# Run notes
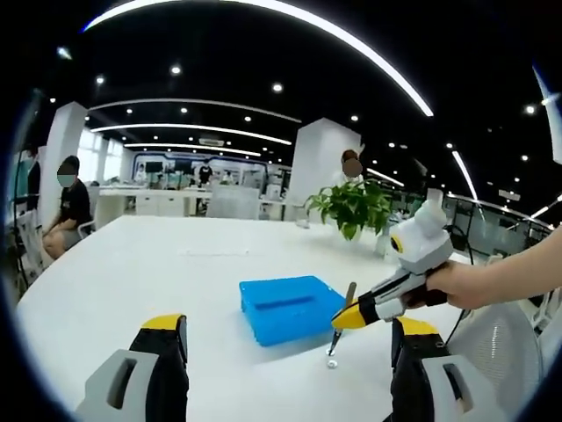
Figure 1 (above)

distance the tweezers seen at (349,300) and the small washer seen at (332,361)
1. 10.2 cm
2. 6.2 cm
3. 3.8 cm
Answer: 1. 10.2 cm
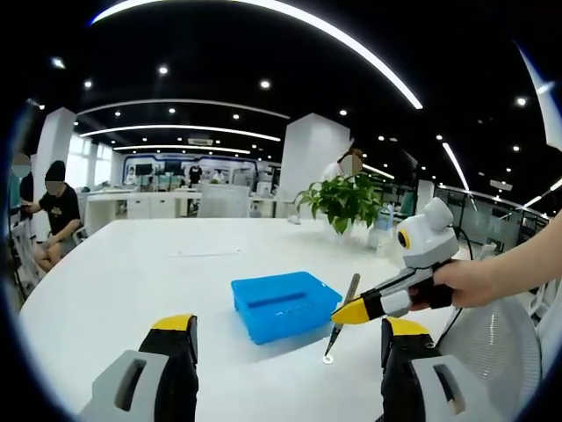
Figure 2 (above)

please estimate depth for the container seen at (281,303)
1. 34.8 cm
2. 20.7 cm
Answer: 1. 34.8 cm
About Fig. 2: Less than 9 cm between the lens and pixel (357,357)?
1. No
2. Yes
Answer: 1. No
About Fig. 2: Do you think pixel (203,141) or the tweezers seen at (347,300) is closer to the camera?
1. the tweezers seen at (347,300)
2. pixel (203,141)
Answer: 1. the tweezers seen at (347,300)
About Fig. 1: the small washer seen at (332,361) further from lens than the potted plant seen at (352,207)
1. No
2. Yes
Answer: 1. No
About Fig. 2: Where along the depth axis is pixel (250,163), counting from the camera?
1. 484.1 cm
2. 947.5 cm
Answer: 1. 484.1 cm
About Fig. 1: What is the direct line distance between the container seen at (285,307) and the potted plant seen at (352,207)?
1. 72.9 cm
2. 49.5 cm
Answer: 2. 49.5 cm
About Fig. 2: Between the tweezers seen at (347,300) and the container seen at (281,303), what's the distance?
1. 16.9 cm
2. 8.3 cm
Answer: 1. 16.9 cm
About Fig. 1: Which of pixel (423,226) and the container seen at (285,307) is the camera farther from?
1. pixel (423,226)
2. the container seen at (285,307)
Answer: 2. the container seen at (285,307)
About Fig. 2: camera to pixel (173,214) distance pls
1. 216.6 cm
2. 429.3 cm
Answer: 1. 216.6 cm
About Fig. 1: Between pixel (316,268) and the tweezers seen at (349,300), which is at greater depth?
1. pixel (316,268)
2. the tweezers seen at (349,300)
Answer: 1. pixel (316,268)
